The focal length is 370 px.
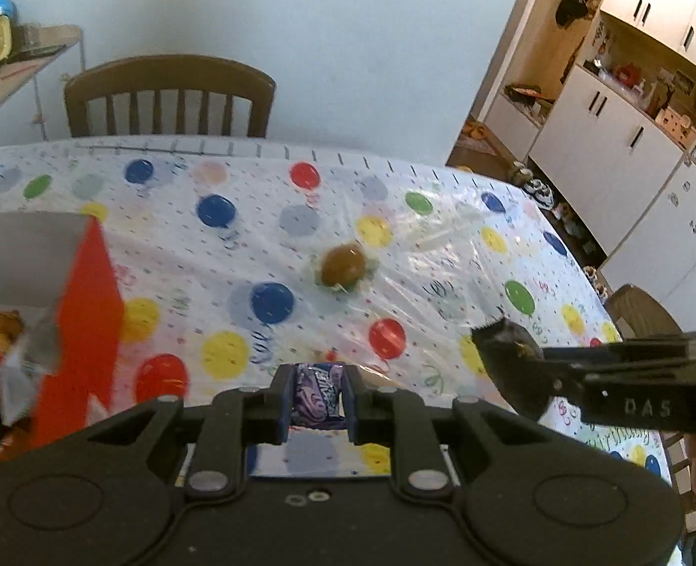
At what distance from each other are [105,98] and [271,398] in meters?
0.803

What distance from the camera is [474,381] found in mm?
327

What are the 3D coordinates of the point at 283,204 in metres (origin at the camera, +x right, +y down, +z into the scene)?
(-0.072, -0.089, 0.414)

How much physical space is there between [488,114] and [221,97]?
263.7cm

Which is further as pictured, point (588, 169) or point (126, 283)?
point (588, 169)

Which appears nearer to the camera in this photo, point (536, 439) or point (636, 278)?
point (536, 439)

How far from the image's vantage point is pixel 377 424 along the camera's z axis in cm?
9.4

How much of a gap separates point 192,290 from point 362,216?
0.216 m

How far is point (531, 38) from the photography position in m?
2.160

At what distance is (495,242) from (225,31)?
2.955ft

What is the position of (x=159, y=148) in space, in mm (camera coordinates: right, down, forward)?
(-242, -176, 420)

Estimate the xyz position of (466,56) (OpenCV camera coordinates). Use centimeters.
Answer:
(39.6, -73.2, 101.2)

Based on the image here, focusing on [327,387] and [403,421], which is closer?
[403,421]

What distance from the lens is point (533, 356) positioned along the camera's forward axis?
187 millimetres

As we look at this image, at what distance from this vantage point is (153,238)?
332 millimetres

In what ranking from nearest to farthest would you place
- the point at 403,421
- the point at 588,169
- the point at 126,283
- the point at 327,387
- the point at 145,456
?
1. the point at 145,456
2. the point at 403,421
3. the point at 327,387
4. the point at 126,283
5. the point at 588,169

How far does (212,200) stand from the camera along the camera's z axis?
386 millimetres

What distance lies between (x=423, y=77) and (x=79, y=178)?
1.054 metres

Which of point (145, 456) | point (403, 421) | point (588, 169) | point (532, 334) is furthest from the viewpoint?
point (588, 169)

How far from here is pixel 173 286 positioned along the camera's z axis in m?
0.306

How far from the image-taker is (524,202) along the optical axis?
58.0 cm

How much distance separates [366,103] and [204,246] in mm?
955

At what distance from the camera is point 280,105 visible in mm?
1054
